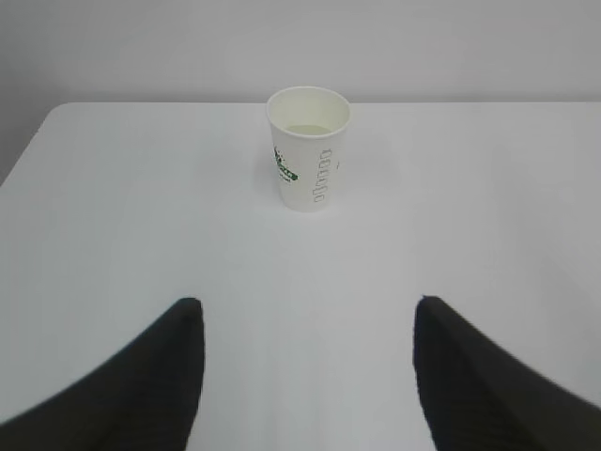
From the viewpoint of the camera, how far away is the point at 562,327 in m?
0.41

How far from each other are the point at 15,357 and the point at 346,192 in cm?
35.9

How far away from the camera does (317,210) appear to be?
1.697ft

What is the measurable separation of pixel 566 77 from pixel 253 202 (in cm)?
50.6

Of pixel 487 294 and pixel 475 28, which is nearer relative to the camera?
pixel 487 294

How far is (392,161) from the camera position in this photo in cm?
57.8

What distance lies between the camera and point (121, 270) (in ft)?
1.49

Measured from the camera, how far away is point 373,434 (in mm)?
348

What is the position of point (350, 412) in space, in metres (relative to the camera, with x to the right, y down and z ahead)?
(0.039, 0.157, 0.359)

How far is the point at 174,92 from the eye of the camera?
683mm

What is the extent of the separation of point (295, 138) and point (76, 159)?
310 mm

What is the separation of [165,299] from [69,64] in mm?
404

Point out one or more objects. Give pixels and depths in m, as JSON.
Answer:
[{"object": "paper cup", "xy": [309, 149], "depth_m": 0.436}]

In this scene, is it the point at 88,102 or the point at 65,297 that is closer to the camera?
the point at 65,297

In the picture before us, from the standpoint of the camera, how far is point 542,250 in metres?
0.48

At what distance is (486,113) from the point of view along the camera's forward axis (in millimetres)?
652

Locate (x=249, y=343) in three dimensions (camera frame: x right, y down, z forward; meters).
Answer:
(-0.044, 0.115, 0.400)

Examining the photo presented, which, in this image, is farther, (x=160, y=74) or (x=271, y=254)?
(x=160, y=74)
